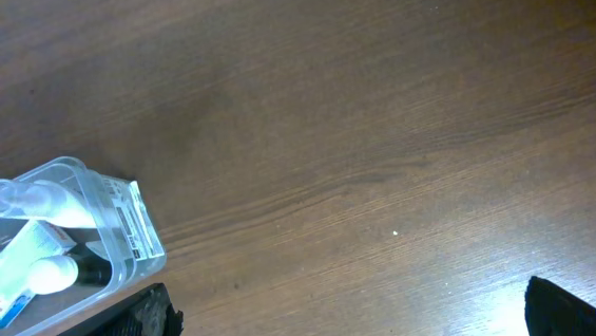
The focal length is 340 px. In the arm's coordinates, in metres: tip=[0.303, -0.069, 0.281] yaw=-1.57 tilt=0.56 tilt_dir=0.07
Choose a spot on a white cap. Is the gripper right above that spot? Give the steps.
White cap: at (53, 272)
Spot straight below the gripper: (347, 241)
Offset right in the picture ≈ -0.245 m
Offset up in the picture ≈ -0.022 m
Picture right, in the arm's axes = (cos(yaw), sin(yaw)) = (cos(-1.57), sin(-1.57)) = (0.001, -1.000)
Picture up, in the arm's axes = (-sin(yaw), cos(yaw)) = (1.000, 0.001)
Move = offset right · picture right + offset up · picture up = -0.245 · (0.001, -1.000) + (-0.022) · (1.000, 0.001) = (-0.022, 0.245) m
New position = tip + move = (0.303, -0.069) + (-0.022, 0.245) = (0.281, 0.176) m
Distance to move = √((-0.022)² + 0.245²) = 0.246 m
Lined up (within 0.02 m)? 0.246 ≥ 0.02, so no
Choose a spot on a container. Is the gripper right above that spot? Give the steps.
Container: at (125, 231)
Spot straight below the gripper: (347, 241)
Offset right in the picture ≈ -0.218 m
Offset up in the picture ≈ 0.010 m
Picture right, in the arm's axes = (cos(yaw), sin(yaw)) = (cos(-1.57), sin(-1.57)) = (0.001, -1.000)
Picture up, in the arm's axes = (-sin(yaw), cos(yaw)) = (1.000, 0.001)
Move = offset right · picture right + offset up · picture up = -0.218 · (0.001, -1.000) + 0.010 · (1.000, 0.001) = (0.010, 0.218) m
New position = tip + move = (0.303, -0.069) + (0.010, 0.218) = (0.313, 0.149) m
Distance to move = √(0.010² + 0.218²) = 0.218 m
Lined up (within 0.02 m)? 0.218 ≥ 0.02, so no
